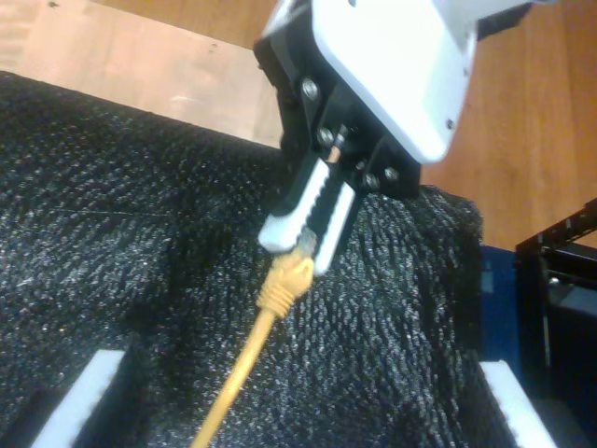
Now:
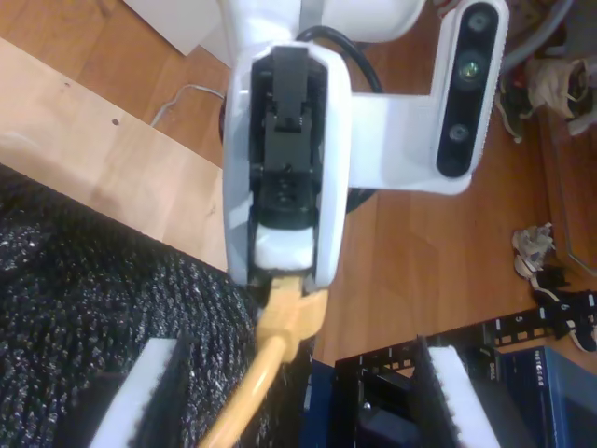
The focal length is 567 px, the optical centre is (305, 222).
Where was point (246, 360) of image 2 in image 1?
[411, 249]
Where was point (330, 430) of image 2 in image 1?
[519, 310]
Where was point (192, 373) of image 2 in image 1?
[361, 264]
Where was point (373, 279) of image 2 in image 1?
[579, 178]
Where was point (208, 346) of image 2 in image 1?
[372, 240]
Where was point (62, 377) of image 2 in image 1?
[250, 278]
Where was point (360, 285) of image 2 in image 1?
[564, 186]
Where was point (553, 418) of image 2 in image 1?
out of view
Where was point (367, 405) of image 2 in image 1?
[554, 280]
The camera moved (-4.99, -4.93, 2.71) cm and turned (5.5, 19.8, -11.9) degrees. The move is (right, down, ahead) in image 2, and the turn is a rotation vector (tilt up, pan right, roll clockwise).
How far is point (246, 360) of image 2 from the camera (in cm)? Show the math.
In image 1: (411, 249)
Lens distortion: small
With the camera's turn undone = (411, 249) rotated by (-5.5, -19.8, 11.9) degrees = (201, 305)
Parallax in y = 305 − 360 = -55 px
Pixels from centre = 305 − 222 = 83 px
Depth = (focal length × move down − pixels from centre × move ahead) / parallax = (567 × (-4.93) − 83 × 2.71) / (-55) = (-2795.31 − 224.93) / (-55) = -3020.24 / (-55) = 54.9 cm
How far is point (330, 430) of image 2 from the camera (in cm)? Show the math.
In image 1: (519, 310)
Lens distortion: small
With the camera's turn undone = (519, 310) rotated by (-5.5, -19.8, 11.9) degrees = (290, 381)
Parallax in y = 381 − 430 = -49 px
Pixels from centre = 381 − 222 = 159 px
Depth = (focal length × move down − pixels from centre × move ahead) / parallax = (567 × (-4.93) − 159 × 2.71) / (-49) = (-2795.31 − 430.89) / (-49) = -3226.2 / (-49) = 65.8 cm
